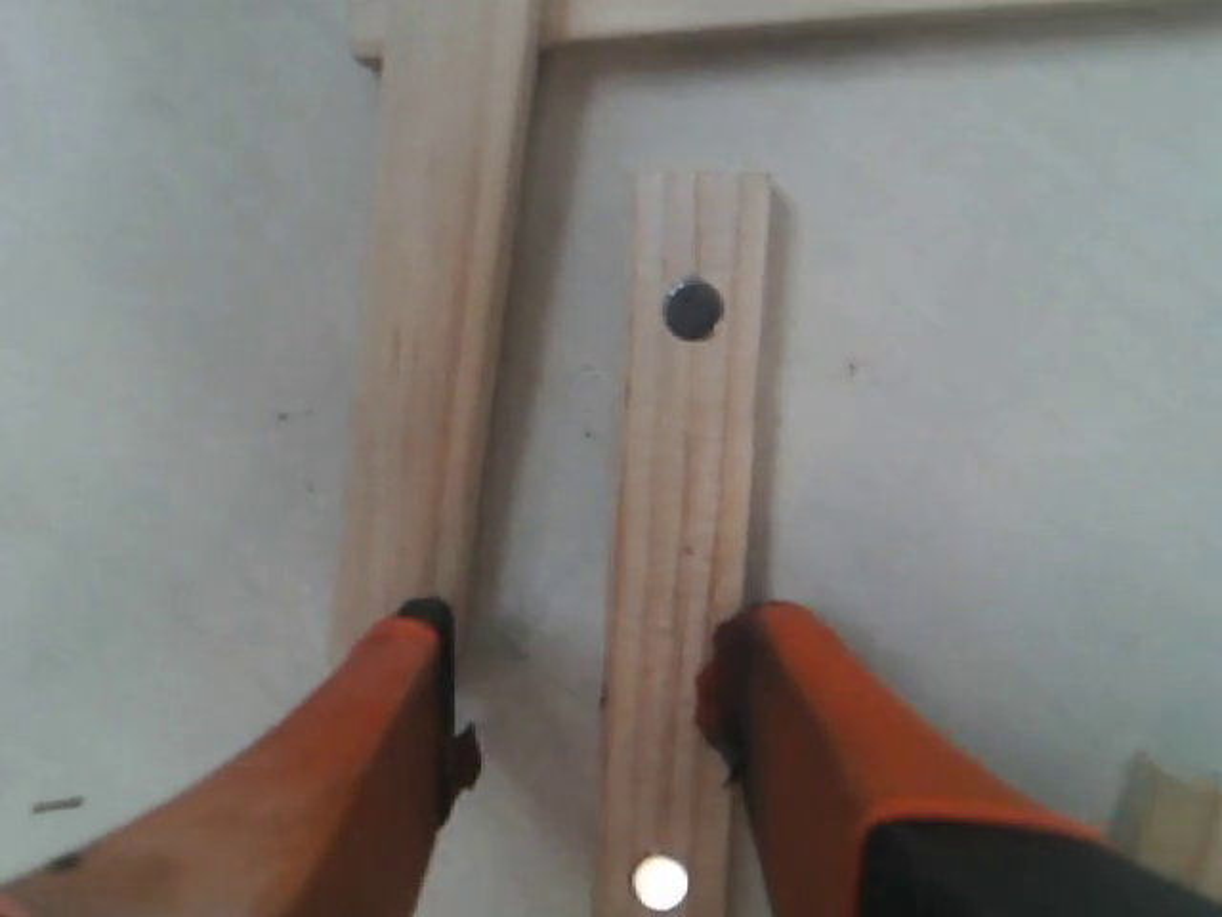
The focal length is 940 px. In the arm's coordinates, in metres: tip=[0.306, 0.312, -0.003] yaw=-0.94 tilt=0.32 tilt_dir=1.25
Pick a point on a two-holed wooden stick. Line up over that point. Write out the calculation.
Two-holed wooden stick: at (688, 478)
Spot straight below the gripper: (605, 665)
Offset right in the image: about 0.009 m
Offset up in the image: about 0.024 m
Image right, in the arm's axes = (cos(yaw), sin(yaw)) = (cos(-0.94), sin(-0.94)) = (0.590, -0.808)
Image up, in the arm's axes = (-sin(yaw), cos(yaw)) = (0.808, 0.590)
Move = offset right * image right + offset up * image up = 0.009 * (0.590, -0.808) + 0.024 * (0.808, 0.590) = (0.025, 0.007) m
Goal = tip + move = (0.306, 0.312) + (0.025, 0.007) = (0.331, 0.319) m
Distance to move = sqrt(0.025^2 + 0.007^2) = 0.026 m
Lined up already (within 0.02 m)? 0.026 >= 0.02, so no
